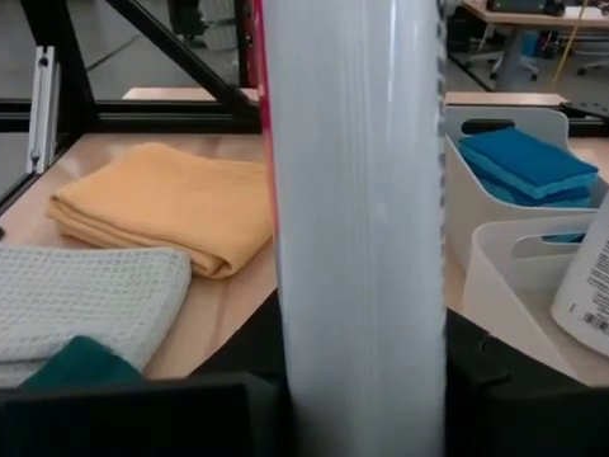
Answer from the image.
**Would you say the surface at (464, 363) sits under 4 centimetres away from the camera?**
no

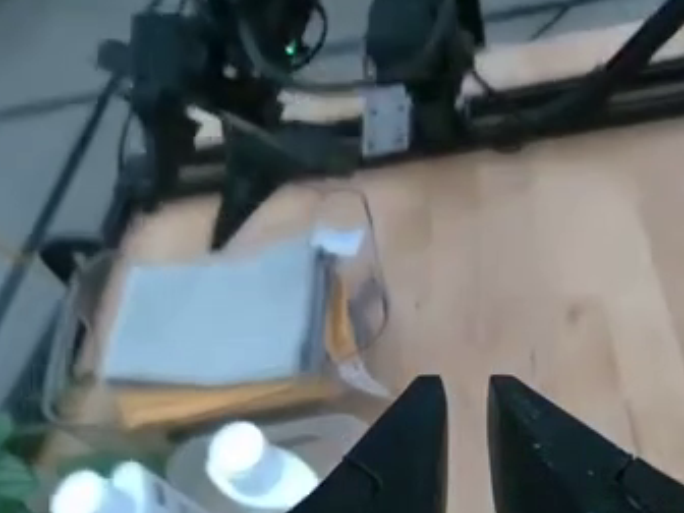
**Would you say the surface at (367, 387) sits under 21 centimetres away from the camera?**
no

